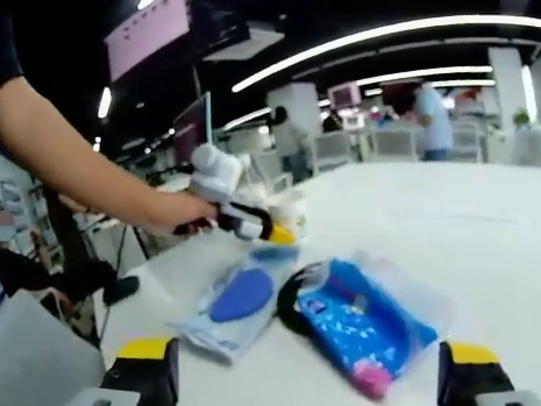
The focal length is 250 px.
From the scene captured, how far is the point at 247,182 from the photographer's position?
460mm

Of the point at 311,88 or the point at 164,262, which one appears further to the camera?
the point at 311,88

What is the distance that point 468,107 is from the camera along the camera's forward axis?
388.3 centimetres

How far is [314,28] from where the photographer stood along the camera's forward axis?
3267mm

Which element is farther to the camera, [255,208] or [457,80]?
[457,80]

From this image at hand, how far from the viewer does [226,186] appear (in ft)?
1.118

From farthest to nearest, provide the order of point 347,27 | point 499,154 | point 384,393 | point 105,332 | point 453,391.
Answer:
point 347,27 > point 499,154 > point 105,332 > point 384,393 > point 453,391

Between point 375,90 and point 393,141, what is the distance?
141.39 inches

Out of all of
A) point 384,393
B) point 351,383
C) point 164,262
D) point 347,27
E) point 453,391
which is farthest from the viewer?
point 347,27

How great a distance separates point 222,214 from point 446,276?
0.312 m

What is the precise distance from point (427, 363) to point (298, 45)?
190.99 inches

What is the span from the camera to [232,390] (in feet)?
0.585

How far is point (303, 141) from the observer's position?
355.8 centimetres

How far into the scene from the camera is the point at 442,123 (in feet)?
6.406

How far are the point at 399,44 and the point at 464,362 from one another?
18.191 feet

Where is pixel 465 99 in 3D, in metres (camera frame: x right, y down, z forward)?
(4.170, -2.530, 3.862)

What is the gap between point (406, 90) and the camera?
220.3cm

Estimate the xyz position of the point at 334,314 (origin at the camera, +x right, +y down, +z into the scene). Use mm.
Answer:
(58, 103, 206)

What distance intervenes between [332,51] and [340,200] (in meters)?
5.397

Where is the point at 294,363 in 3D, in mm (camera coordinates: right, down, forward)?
(19, 149, 194)

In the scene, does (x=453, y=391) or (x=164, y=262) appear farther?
(x=164, y=262)

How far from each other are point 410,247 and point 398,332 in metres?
0.207

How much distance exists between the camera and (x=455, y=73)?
12.587 feet
